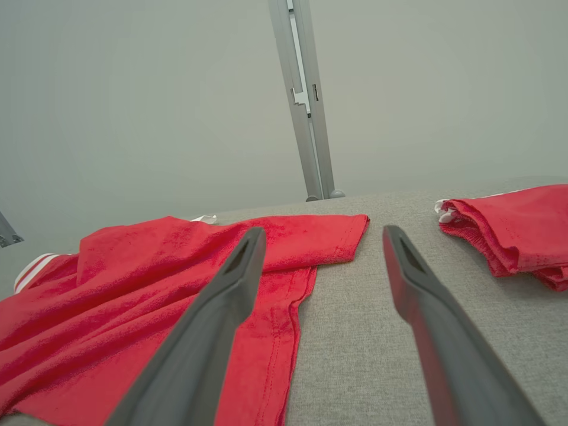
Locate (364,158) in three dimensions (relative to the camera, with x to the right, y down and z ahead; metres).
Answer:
(0.197, -0.133, 0.694)

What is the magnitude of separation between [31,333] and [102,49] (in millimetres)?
626

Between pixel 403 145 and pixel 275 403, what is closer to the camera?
pixel 275 403

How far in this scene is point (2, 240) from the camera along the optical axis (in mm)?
984

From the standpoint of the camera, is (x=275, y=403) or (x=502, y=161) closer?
(x=275, y=403)

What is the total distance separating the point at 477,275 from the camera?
9.50 inches

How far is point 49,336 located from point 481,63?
795 millimetres

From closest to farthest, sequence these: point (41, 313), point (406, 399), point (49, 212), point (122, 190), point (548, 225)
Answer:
point (406, 399), point (548, 225), point (41, 313), point (122, 190), point (49, 212)

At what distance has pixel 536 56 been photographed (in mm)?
524

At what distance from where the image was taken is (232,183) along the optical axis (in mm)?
777

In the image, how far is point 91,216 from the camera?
90.4cm

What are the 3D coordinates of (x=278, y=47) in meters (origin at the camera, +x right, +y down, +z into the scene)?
(-0.011, -0.346, 0.606)

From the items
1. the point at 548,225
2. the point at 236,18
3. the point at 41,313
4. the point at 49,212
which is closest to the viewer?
the point at 548,225

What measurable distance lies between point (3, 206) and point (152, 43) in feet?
2.399

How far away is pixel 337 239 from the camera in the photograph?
0.303 meters

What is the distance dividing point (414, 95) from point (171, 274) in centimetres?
58.9

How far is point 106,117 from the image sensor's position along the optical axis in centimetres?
74.2

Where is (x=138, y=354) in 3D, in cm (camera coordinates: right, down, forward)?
(-12.0, 11.7, 25.1)

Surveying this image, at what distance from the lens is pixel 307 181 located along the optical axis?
745 millimetres

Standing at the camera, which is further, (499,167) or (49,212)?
(49,212)

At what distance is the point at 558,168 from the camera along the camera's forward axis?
2.024 ft

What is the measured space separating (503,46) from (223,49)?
22.65 inches

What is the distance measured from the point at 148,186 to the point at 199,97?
11.52 inches
